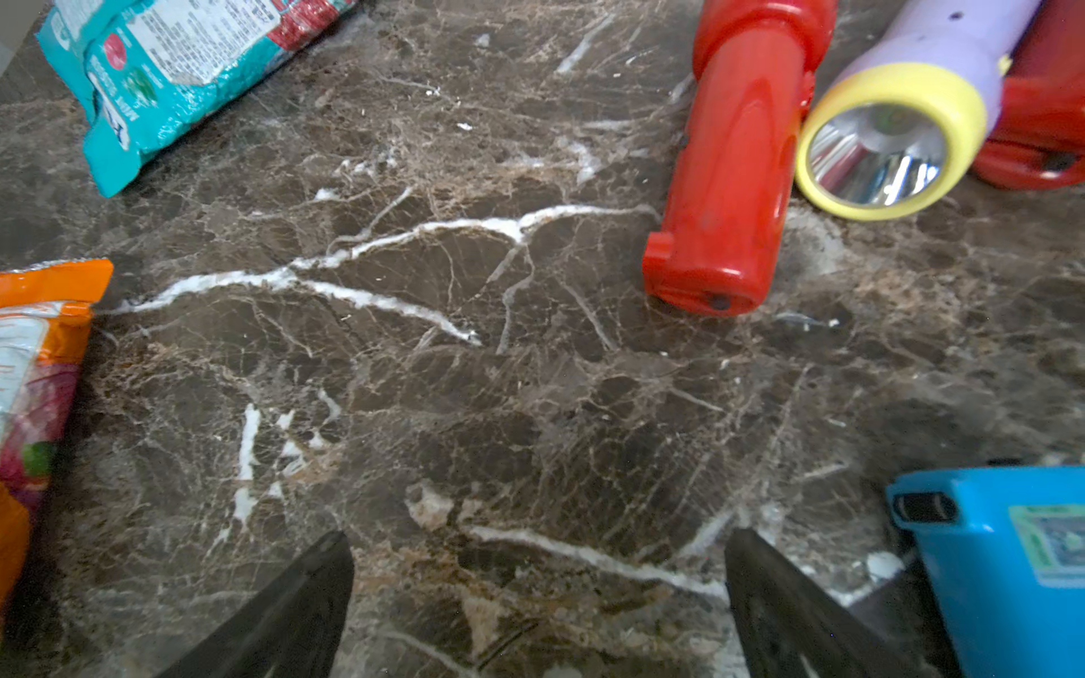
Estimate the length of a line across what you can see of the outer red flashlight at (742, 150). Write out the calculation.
Actual size ≈ 3.4 cm
Edges: (685, 136), (793, 163)
Size in the image = √((793 − 685)² + (163 − 136)²) = 111 px
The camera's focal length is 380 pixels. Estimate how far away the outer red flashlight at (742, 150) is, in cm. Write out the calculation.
Distance from the camera = focal length × actual size / size in the image = 380 × 3.4 / 111 = 11.6 cm
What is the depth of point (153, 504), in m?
0.14
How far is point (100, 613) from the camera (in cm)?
12.9
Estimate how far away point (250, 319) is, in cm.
15.7
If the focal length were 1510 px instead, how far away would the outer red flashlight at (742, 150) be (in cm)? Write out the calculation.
Distance from the camera = focal length × actual size / size in the image = 1510 × 3.4 / 111 = 46.3 cm
